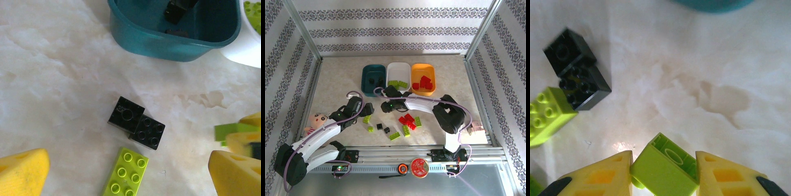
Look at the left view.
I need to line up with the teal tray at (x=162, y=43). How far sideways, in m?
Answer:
right: 0.037
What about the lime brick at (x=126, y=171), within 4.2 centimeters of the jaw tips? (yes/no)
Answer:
No.
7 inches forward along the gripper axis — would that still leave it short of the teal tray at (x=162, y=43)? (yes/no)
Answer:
No.
